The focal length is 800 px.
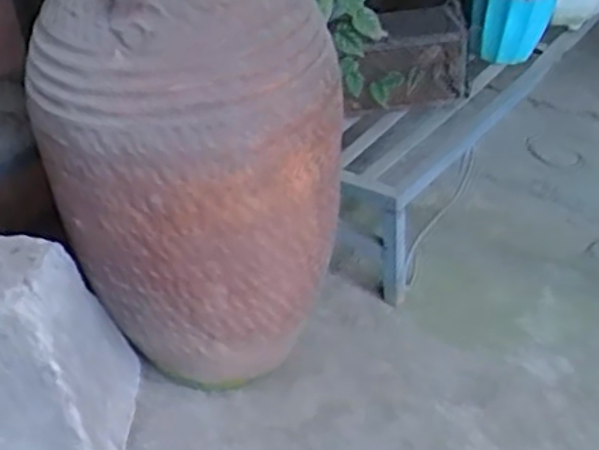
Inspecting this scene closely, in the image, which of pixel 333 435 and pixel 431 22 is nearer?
pixel 333 435

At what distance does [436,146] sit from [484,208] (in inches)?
7.70

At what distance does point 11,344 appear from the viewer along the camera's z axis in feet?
2.921

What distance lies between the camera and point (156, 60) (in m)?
0.802

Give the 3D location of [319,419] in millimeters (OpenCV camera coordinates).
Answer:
(28, 270, 1129)

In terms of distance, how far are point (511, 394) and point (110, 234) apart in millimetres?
605

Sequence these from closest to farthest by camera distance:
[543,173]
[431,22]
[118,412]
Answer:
[118,412]
[431,22]
[543,173]

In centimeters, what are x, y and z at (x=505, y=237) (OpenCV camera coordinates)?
(36.7, 2.1, 143.3)

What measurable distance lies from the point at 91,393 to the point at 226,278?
0.738 feet

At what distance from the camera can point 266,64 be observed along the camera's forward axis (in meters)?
0.840

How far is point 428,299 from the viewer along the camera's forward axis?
131.9 centimetres

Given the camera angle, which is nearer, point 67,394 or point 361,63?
point 67,394

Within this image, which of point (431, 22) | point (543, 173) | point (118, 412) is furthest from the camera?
point (543, 173)

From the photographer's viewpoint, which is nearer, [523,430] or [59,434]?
[59,434]

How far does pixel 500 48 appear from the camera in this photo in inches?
56.83

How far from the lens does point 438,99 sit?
1338 mm

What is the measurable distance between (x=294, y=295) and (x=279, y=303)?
25 millimetres

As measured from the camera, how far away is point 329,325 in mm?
1250

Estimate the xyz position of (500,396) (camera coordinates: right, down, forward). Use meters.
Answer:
(0.279, 0.237, 1.125)

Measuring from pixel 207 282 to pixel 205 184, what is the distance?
14.2 centimetres

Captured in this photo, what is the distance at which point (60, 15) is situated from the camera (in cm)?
84.4

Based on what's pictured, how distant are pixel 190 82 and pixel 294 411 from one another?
1.756 feet

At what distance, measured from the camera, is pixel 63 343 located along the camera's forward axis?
92.4cm
